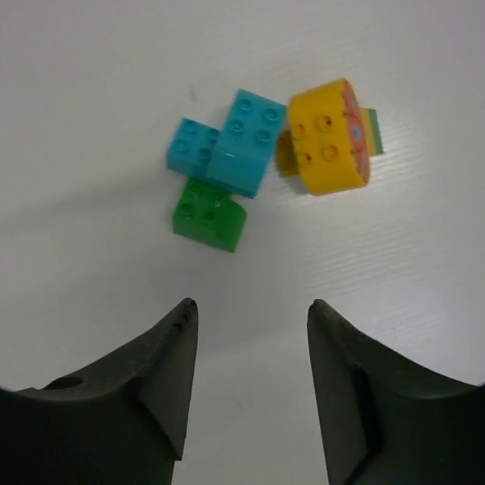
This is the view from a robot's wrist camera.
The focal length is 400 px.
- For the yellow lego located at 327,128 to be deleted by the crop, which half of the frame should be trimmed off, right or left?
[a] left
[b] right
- b
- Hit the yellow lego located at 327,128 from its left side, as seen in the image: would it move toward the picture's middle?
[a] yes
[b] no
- b
